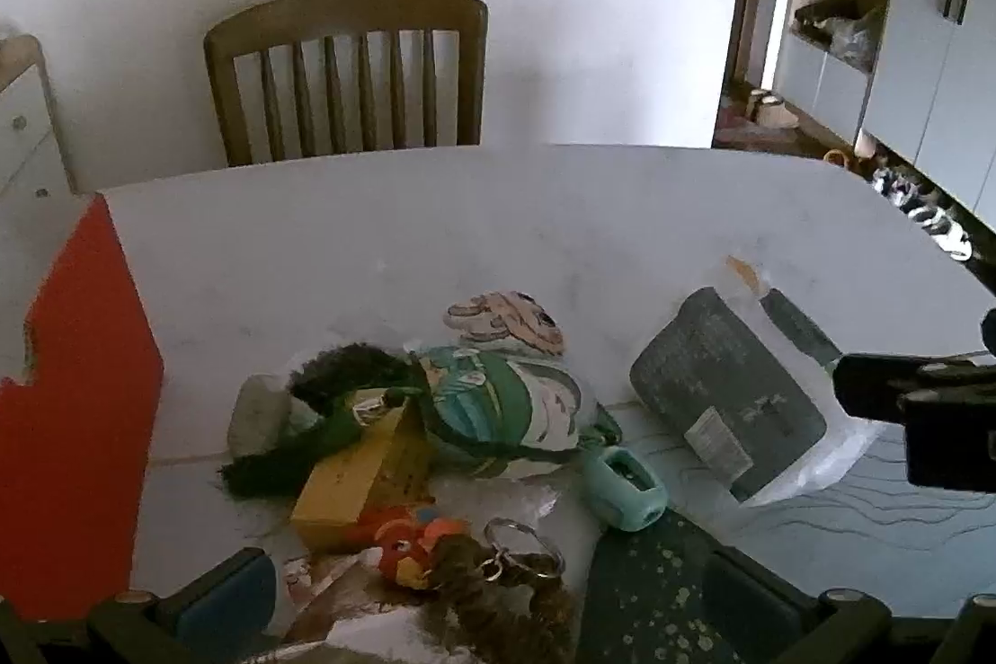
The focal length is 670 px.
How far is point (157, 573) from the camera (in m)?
0.242
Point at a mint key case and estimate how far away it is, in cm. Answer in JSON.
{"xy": [625, 484], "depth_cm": 26.0}
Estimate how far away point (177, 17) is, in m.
0.902
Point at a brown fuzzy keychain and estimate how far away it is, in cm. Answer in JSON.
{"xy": [506, 612], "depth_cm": 18.0}
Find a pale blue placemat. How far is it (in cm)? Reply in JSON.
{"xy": [947, 557], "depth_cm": 25.1}
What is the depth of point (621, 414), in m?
0.313
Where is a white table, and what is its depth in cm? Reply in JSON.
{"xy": [498, 208], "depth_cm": 44.7}
